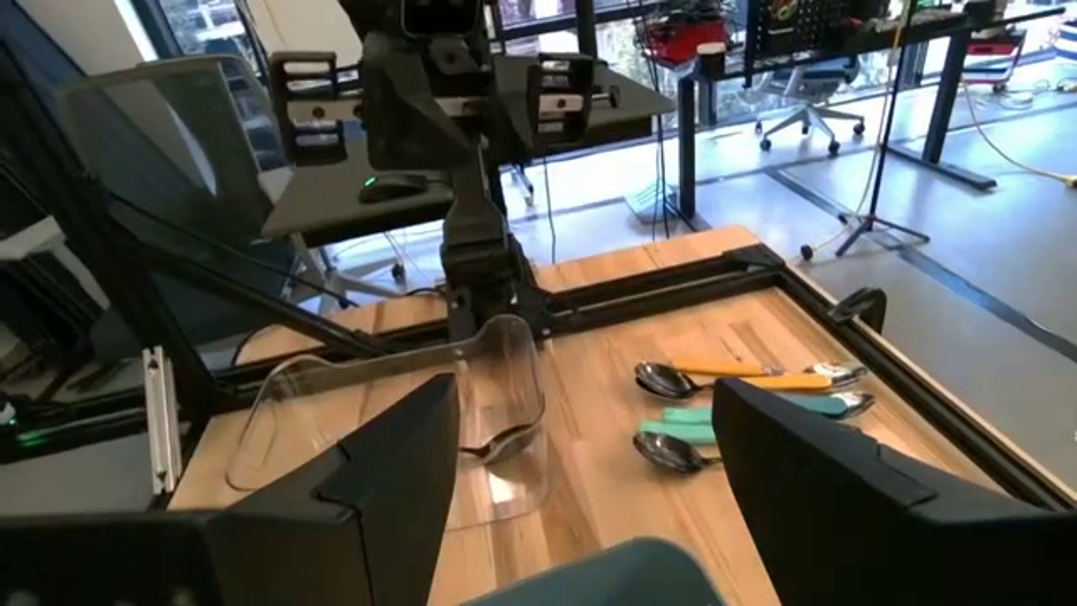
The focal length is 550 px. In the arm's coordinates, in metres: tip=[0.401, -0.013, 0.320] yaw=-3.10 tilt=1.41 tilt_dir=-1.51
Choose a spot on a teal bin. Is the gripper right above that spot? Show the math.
Teal bin: pixel (641, 573)
Where the gripper would land: below the picture
Gap right in the picture ~ 0.013 m
Gap up in the picture ~ 0.136 m
Picture right, in the arm's axes = (cos(yaw), sin(yaw)) = (cos(-3.10), sin(-3.10)) = (-0.999, -0.042)
Picture up, in the arm's axes = (-sin(yaw), cos(yaw)) = (0.042, -0.999)
Move = gap right * picture right + gap up * picture up = 0.013 * (-0.999, -0.042) + 0.136 * (0.042, -0.999) = (-0.007, -0.136) m
New position = tip + move = (0.401, -0.013) + (-0.007, -0.136) = (0.394, -0.149) m
Length of the move = sqrt((-0.007)**2 + (-0.136)**2) = 0.136 m
Lined up (within 0.02 m)? 0.136 >= 0.02, so no
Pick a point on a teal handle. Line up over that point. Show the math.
Teal handle: pixel (697, 435)
Where the gripper would land: below the picture
Gap right in the picture ~ 0.085 m
Gap up in the picture ~ 0.296 m
Picture right, in the arm's axes = (cos(yaw), sin(yaw)) = (cos(-3.10), sin(-3.10)) = (-0.999, -0.042)
Picture up, in the arm's axes = (-sin(yaw), cos(yaw)) = (0.042, -0.999)
Move = gap right * picture right + gap up * picture up = 0.085 * (-0.999, -0.042) + 0.296 * (0.042, -0.999) = (-0.072, -0.299) m
New position = tip + move = (0.401, -0.013) + (-0.072, -0.299) = (0.329, -0.312) m
Length of the move = sqrt((-0.072)**2 + (-0.299)**2) = 0.308 m
Lined up before the move (within 0.02 m)? 0.308 >= 0.02, so no
